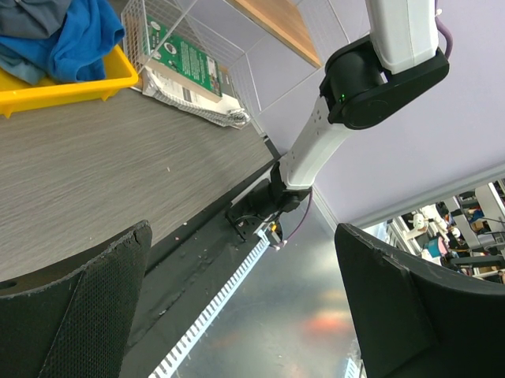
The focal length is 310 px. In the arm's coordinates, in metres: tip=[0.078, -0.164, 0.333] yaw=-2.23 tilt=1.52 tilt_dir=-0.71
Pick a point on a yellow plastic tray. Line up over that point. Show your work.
Yellow plastic tray: pixel (20, 96)
Spot straight below the gripper: (42, 331)
Offset right in the image ≈ -0.125 m
Offset up in the image ≈ 0.233 m
Image right, in the arm's axes = (cos(yaw), sin(yaw)) = (cos(-2.23), sin(-2.23)) = (-0.612, -0.790)
Image up, in the arm's axes = (-sin(yaw), cos(yaw)) = (0.790, -0.612)
Move = offset right · image right + offset up · image up = -0.125 · (-0.612, -0.790) + 0.233 · (0.790, -0.612) = (0.261, -0.044) m
Target = tip + move = (0.078, -0.164) + (0.261, -0.044) = (0.339, -0.208) m
Length of the move = √(0.261² + (-0.044)²) = 0.265 m
Lined up before moving (within 0.02 m)? 0.265 ≥ 0.02, so no
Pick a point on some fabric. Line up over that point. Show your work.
Fabric: pixel (71, 55)
Spot straight below the gripper: (42, 331)
Offset right in the image ≈ -0.103 m (measured parallel to the ground, though from here the point appears right of the landing spot)
Offset up in the image ≈ 0.335 m
Image right, in the arm's axes = (cos(yaw), sin(yaw)) = (cos(-2.23), sin(-2.23)) = (-0.612, -0.790)
Image up, in the arm's axes = (-sin(yaw), cos(yaw)) = (0.790, -0.612)
Move = offset right · image right + offset up · image up = -0.103 · (-0.612, -0.790) + 0.335 · (0.790, -0.612) = (0.328, -0.124) m
Target = tip + move = (0.078, -0.164) + (0.328, -0.124) = (0.406, -0.288) m
Length of the move = √(0.328² + (-0.124)²) = 0.351 m
Lined up before moving (within 0.02 m)? 0.351 ≥ 0.02, so no
